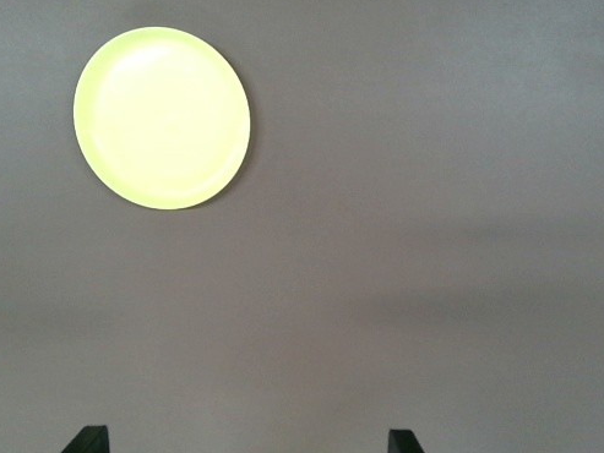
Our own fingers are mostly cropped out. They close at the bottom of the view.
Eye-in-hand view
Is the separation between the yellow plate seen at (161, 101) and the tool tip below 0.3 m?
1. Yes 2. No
2
